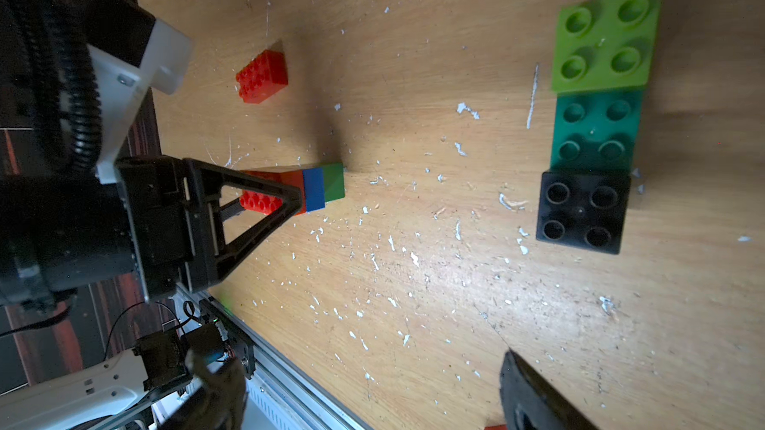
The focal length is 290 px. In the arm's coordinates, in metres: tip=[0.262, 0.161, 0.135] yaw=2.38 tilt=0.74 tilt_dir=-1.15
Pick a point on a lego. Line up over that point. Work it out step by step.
Lego: at (605, 38)
Where the gripper would land: (494, 256)
Gap right in the image ≈ 0.043 m
Gap up in the image ≈ 0.106 m
Image right, in the arm's axes = (cos(yaw), sin(yaw)) = (cos(2.38), sin(2.38)) = (-0.724, 0.690)
Image up, in the arm's axes = (-sin(yaw), cos(yaw)) = (-0.690, -0.724)
Move = gap right × image right + gap up × image up = 0.043 × (-0.724, 0.690) + 0.106 × (-0.690, -0.724) = (-0.104, -0.047) m
New position = tip + move = (0.262, 0.161) + (-0.104, -0.047) = (0.158, 0.114) m
Distance to move = √((-0.104)² + (-0.047)²) = 0.114 m
Lined up already (within 0.02 m)? 0.114 ≥ 0.02, so no
